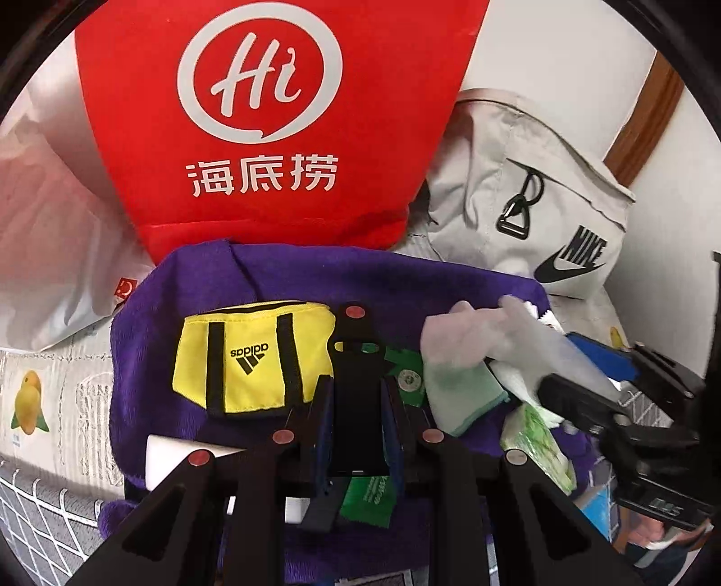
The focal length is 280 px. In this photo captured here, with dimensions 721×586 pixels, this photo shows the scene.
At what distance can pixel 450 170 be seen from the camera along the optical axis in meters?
0.20

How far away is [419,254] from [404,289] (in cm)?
6.9

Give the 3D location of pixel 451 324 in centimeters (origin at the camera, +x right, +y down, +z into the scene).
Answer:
(6.5, 0.8, 18.1)

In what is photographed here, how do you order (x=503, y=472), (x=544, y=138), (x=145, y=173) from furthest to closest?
(x=544, y=138) > (x=145, y=173) > (x=503, y=472)

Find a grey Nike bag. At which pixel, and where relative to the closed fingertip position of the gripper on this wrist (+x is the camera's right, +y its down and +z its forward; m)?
[540, 203], offset (0.163, -0.131, 0.059)

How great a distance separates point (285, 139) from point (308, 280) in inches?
4.01

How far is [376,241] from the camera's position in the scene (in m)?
0.22

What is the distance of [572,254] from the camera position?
216mm

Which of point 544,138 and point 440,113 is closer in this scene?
point 440,113

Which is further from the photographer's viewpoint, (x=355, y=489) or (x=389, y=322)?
(x=389, y=322)

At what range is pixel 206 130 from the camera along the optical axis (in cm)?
11.2

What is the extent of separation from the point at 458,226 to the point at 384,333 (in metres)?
0.12

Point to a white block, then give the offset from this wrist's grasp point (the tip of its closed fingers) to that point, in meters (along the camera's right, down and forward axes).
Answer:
(171, 455), offset (-0.085, 0.031, -0.036)

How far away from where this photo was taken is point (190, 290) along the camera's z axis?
17.2 cm

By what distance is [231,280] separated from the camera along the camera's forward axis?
0.596 ft

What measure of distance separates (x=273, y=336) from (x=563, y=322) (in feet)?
1.04

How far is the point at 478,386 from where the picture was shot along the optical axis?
0.606 feet

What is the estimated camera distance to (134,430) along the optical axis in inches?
4.28

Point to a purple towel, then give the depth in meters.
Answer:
(293, 280), 0.199 meters

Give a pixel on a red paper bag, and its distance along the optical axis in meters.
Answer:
[270,112], 0.113 meters

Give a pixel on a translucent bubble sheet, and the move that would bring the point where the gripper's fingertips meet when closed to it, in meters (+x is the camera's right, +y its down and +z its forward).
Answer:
[495, 338], offset (0.094, -0.018, 0.037)

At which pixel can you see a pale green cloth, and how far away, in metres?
(459, 397), 0.177 metres

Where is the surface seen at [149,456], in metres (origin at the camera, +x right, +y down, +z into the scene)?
(-0.099, 0.069, 0.092)
